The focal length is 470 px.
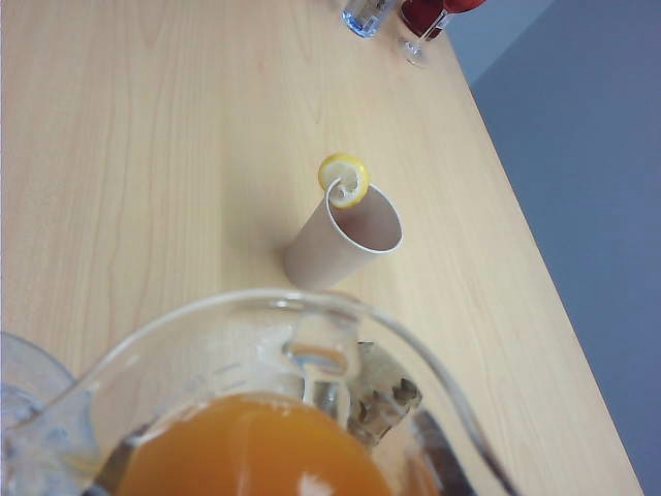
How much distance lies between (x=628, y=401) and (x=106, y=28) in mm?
1712

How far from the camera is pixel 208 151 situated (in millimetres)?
445

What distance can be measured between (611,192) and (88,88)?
1.79 m

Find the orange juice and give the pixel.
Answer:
[249, 455]

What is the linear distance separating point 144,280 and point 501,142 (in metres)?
2.17

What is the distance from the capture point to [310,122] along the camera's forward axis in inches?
22.08

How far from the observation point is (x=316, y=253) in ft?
1.24

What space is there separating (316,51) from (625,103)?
5.205ft

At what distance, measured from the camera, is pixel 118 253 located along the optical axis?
344 millimetres

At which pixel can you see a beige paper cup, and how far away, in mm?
(346, 243), 350 mm

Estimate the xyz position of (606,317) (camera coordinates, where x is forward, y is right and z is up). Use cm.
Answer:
(162.4, 92.9, -24.5)

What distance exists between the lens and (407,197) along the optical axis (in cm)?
59.3

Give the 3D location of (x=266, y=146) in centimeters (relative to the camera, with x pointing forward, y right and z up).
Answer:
(49.4, -7.3, 10.6)

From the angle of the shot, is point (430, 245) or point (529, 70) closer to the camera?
point (430, 245)

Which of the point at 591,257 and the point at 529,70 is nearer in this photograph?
the point at 591,257

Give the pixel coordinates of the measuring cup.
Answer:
(280,308)

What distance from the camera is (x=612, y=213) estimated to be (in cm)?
169.6

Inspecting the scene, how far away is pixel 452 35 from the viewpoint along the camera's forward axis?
2235mm

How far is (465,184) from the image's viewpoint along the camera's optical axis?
2.282ft

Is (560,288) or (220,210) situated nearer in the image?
(220,210)
